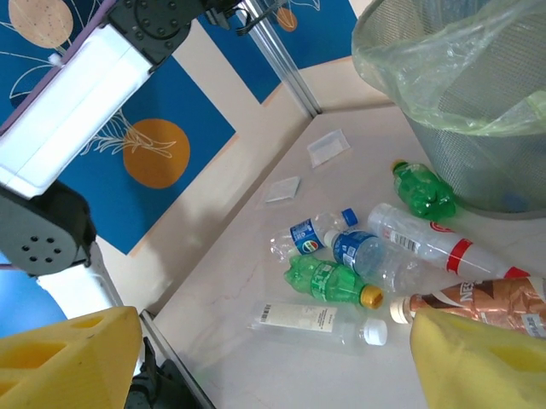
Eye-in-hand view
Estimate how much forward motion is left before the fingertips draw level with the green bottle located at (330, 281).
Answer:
around 300 mm
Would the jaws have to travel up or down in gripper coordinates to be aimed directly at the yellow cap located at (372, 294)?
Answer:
down
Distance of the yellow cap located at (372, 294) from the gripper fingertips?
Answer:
around 370 mm
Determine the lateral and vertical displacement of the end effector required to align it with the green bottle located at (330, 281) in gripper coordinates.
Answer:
78 mm to the right, 233 mm down
